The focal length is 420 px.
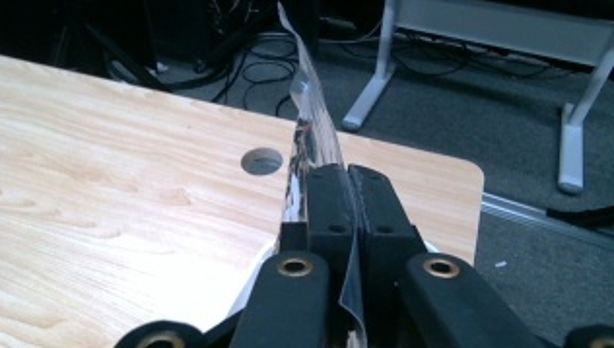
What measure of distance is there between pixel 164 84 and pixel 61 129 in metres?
1.179

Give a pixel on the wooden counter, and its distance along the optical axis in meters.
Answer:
[70, 205], 0.457 meters

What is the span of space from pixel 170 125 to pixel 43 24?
1.240 metres

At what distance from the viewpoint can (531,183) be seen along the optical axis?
1358mm

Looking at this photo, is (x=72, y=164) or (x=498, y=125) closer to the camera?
(x=72, y=164)

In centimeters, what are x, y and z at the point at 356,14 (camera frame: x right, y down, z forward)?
(23.7, -76.0, 203.5)

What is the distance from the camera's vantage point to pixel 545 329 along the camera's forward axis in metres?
1.007

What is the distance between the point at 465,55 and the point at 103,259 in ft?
6.232

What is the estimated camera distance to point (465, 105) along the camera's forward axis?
5.462 ft

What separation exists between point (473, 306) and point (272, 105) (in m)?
1.630

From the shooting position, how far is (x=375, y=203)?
9.2 cm

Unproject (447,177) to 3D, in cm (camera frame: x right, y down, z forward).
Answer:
(16.1, 0.5, 48.2)

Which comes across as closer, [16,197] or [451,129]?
[16,197]

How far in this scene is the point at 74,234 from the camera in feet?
1.404

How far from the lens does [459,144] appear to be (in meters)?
1.493

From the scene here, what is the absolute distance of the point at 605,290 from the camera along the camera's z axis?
3.552 feet

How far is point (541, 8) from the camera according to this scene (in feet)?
4.988
